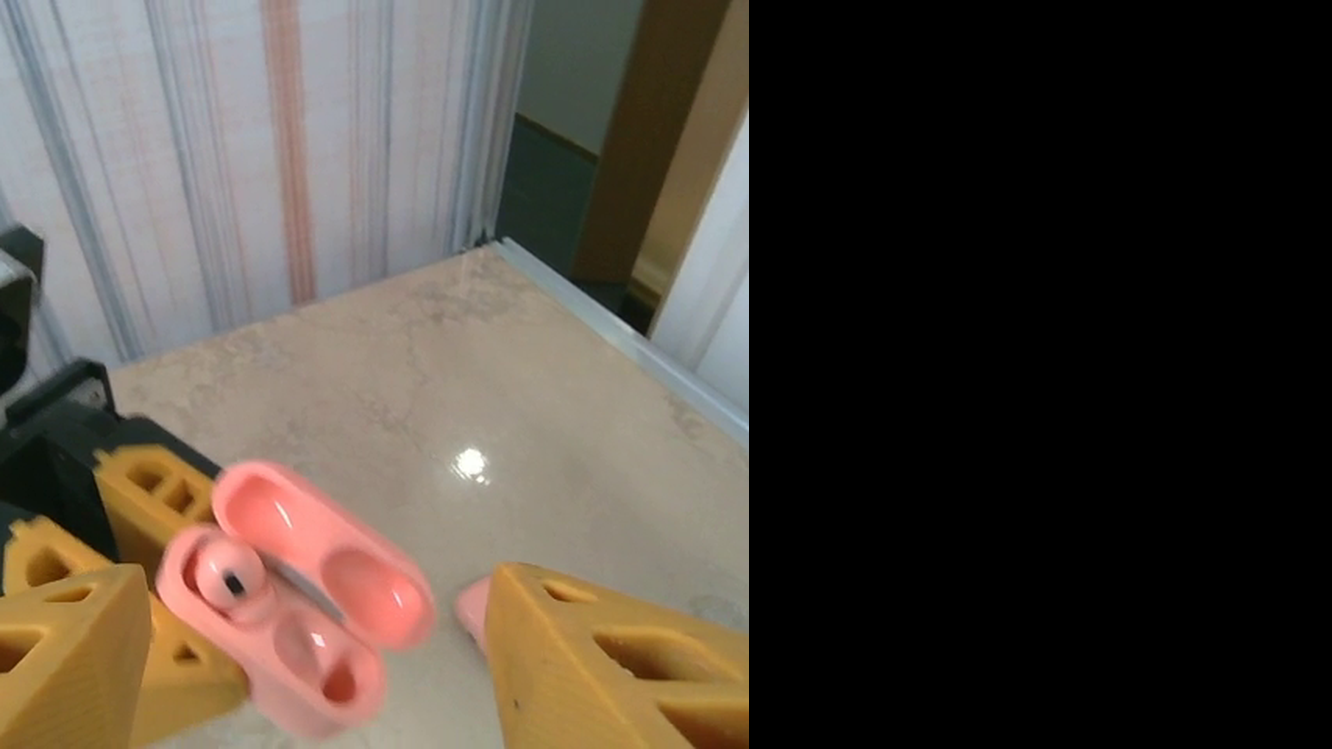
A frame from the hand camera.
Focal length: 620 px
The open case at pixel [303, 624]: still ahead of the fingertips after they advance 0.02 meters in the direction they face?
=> yep
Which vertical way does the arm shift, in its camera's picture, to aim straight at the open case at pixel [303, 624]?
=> Down, toward the open case at pixel [303, 624].
